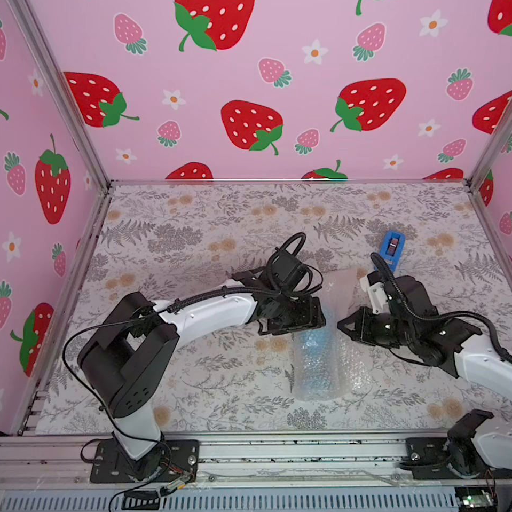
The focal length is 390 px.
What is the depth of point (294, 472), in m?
0.744
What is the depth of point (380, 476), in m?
0.745
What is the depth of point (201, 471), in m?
0.746
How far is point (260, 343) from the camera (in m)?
0.913
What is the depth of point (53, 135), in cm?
100.1
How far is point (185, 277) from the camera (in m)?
1.023
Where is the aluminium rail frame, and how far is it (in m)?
(255, 459), 0.770 m
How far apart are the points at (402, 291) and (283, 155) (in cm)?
66.1
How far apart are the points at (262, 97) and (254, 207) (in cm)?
32.1
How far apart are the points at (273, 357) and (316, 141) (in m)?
0.627
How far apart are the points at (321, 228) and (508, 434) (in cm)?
64.6
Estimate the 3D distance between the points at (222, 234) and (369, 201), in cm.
46.2
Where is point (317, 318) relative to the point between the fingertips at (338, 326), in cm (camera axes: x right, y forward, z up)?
-5.3, -5.5, 3.1
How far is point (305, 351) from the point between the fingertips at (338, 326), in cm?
9.0
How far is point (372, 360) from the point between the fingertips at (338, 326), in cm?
12.9
